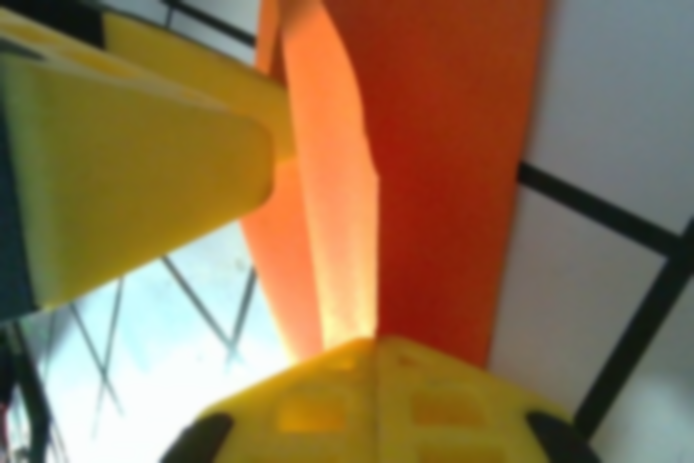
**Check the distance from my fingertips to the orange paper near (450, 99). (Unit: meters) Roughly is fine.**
roughly 0.06 m

